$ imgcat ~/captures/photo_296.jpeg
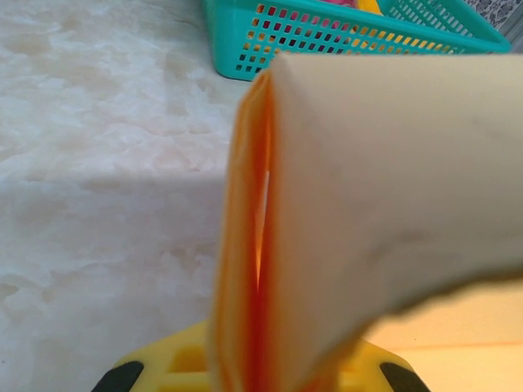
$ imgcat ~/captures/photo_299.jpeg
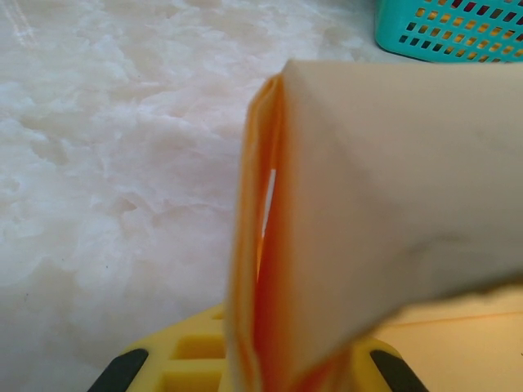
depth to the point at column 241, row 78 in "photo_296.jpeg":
36.6 cm.
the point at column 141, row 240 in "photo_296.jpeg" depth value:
22.4 cm.
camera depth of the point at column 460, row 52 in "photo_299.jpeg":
28.6 cm.
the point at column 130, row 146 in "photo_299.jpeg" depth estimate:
21.1 cm.
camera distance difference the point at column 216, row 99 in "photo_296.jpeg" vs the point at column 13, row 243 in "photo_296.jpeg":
14.1 cm.
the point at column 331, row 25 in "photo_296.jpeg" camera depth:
31.5 cm.
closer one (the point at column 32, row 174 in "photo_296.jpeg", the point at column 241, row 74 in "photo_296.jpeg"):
The point at column 32, row 174 in "photo_296.jpeg".
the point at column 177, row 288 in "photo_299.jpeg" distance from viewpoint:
16.7 cm.
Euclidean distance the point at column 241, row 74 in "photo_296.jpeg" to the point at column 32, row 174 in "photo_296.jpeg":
21.8 cm.
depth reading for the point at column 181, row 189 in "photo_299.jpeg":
19.9 cm.
